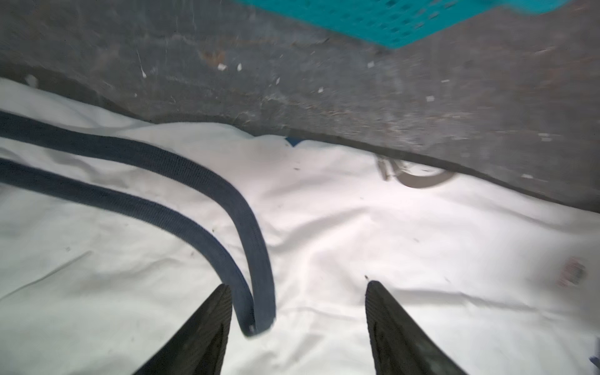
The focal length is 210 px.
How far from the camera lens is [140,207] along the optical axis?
160 millimetres

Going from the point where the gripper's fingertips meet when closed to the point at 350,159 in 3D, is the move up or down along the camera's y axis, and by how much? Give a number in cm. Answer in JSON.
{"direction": "up", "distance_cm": 7.0}

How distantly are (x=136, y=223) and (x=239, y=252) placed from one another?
0.262 ft

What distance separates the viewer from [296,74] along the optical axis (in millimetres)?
189

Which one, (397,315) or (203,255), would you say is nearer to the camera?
(397,315)

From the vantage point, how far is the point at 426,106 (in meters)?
0.216

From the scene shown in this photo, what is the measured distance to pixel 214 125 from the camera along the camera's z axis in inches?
6.83

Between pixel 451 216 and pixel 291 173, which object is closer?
pixel 291 173

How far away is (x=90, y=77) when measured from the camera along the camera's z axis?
15.7 cm

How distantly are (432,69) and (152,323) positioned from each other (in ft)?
1.092

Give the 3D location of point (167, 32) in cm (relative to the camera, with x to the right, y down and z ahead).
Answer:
(-10.6, -11.1, 16.9)

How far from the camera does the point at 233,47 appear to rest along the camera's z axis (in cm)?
17.9

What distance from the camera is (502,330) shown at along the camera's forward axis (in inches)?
8.78

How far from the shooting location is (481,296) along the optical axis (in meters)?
0.218

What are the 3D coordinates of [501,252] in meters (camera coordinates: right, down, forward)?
(0.218, 0.073, 0.226)

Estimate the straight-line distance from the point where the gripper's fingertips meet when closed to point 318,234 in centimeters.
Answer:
9.3

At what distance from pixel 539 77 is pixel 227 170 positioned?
37.1cm

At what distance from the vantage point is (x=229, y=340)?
0.556 ft

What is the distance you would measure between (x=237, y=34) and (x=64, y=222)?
18.8 cm

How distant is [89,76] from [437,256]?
33.2 cm

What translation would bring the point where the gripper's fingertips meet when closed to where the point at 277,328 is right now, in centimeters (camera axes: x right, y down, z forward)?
(-1.8, 6.6, 8.2)

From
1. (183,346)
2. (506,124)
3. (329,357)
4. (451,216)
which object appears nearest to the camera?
(183,346)

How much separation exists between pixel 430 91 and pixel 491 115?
0.267 ft

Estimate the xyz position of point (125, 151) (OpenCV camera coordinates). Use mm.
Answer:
(-132, -21, 158)

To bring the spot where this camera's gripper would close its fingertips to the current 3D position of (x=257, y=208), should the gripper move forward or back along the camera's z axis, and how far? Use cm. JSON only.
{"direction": "forward", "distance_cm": 8.3}

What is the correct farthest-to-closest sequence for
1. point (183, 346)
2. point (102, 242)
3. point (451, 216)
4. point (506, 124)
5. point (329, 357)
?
1. point (506, 124)
2. point (451, 216)
3. point (329, 357)
4. point (102, 242)
5. point (183, 346)

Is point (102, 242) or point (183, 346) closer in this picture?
point (183, 346)
